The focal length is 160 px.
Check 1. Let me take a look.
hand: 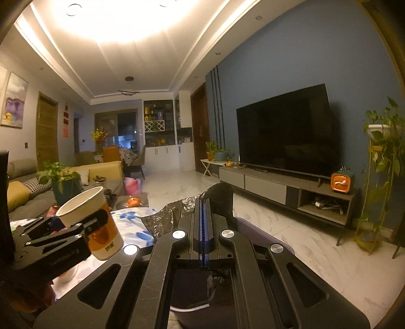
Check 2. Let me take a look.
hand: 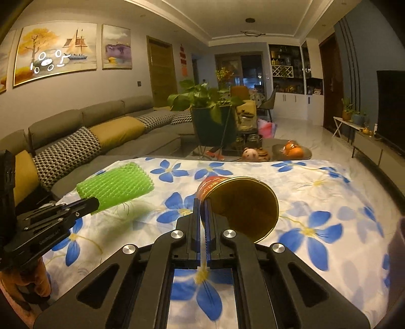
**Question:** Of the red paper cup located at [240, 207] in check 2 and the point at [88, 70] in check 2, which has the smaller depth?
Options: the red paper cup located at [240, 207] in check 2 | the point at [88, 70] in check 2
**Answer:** the red paper cup located at [240, 207] in check 2

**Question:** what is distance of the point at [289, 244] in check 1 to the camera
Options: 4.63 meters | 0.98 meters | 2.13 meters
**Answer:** 0.98 meters

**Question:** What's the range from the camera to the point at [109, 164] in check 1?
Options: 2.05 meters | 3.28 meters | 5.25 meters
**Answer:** 2.05 meters

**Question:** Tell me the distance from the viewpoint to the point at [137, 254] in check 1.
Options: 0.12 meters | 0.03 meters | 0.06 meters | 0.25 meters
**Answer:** 0.06 meters

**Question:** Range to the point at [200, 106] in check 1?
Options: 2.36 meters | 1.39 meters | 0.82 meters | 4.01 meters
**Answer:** 4.01 meters

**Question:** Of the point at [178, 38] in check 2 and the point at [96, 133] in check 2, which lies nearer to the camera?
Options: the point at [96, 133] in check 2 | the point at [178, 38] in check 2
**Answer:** the point at [96, 133] in check 2

